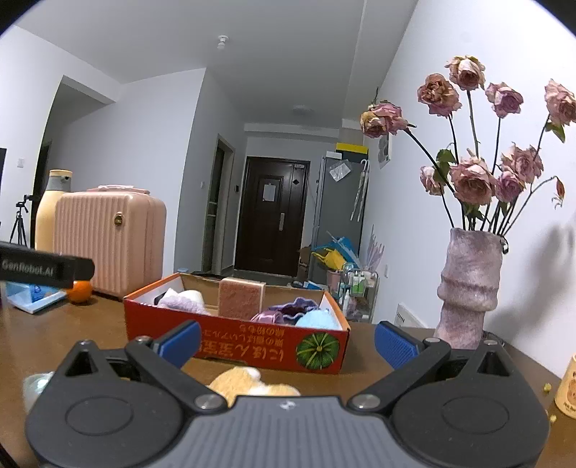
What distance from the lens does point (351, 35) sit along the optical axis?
1693 millimetres

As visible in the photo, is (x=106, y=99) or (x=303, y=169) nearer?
(x=106, y=99)

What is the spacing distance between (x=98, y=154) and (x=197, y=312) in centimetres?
361.0

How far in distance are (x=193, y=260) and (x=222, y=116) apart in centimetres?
204.2

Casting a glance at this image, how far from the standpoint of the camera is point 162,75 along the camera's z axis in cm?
249.1

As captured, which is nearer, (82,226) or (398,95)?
(82,226)

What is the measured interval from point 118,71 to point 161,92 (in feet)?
2.44

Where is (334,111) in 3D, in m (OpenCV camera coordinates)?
(0.682, -2.204, 3.492)

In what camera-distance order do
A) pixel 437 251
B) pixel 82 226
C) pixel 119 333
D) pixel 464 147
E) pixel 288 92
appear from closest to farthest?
pixel 119 333
pixel 82 226
pixel 464 147
pixel 437 251
pixel 288 92

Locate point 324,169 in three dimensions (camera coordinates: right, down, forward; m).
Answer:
(0.410, -1.046, 2.949)

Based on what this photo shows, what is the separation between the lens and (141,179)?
2653 millimetres

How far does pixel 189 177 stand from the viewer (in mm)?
2802

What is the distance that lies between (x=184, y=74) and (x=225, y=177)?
186.1 centimetres

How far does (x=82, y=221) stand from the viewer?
0.48 metres

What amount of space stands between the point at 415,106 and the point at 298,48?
1.50 m

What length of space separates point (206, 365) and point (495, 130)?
966 millimetres

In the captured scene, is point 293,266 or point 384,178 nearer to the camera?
point 384,178

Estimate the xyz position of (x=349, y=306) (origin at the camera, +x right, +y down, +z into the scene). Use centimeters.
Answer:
(47.3, 36.3, 204.5)

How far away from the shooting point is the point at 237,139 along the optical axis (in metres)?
4.21

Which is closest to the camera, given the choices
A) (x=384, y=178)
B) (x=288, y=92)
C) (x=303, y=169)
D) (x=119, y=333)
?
(x=119, y=333)

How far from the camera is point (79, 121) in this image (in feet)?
8.66

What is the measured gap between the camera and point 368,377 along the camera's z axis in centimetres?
34.9

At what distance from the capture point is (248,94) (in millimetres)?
3212
